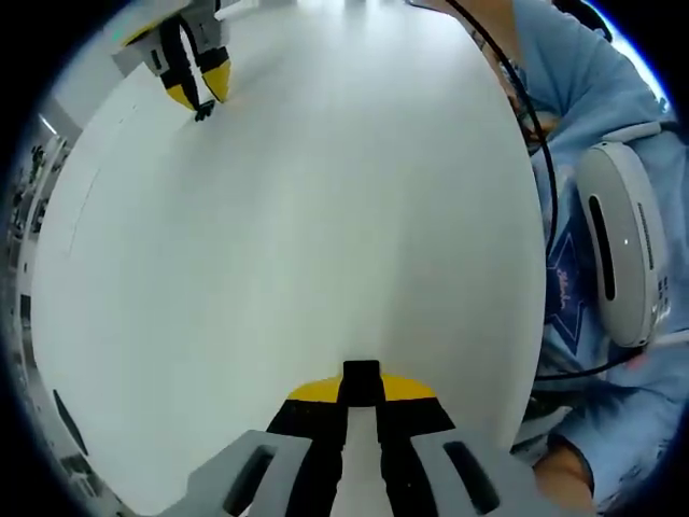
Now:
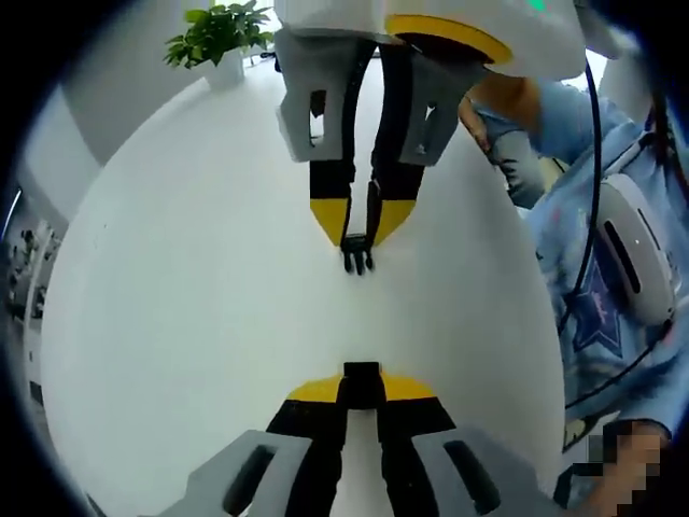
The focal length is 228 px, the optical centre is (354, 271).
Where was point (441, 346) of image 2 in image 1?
[411, 222]
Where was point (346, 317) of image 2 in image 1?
[333, 177]
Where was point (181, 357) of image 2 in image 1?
[180, 199]
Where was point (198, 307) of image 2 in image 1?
[209, 160]
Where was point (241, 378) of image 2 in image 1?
[228, 214]
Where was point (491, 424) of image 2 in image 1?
[443, 320]
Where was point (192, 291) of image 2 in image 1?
[207, 148]
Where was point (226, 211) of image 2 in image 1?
[255, 94]
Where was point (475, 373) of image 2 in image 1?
[437, 259]
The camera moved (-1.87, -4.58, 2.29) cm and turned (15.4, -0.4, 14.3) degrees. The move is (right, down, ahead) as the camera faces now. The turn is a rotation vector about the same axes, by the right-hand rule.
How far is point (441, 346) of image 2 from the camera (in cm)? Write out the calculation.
Same point in image 1: (411, 222)
Lens distortion: too large to triangulate
Depth ~ 12.5 cm
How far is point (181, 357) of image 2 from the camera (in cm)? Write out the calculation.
Same point in image 1: (180, 199)
Lens distortion: too large to triangulate
Depth ~ 12.2 cm
